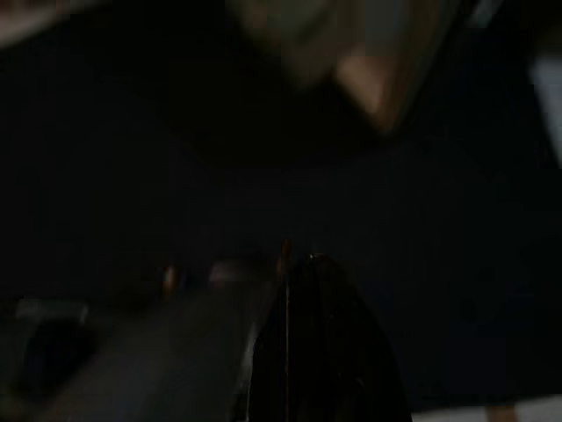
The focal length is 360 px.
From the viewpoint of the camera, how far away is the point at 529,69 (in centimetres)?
54.6

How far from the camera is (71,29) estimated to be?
0.85 meters

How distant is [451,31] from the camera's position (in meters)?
0.25

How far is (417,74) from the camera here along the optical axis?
315 mm

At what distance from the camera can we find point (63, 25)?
85.5 cm

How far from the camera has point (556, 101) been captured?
0.53 metres
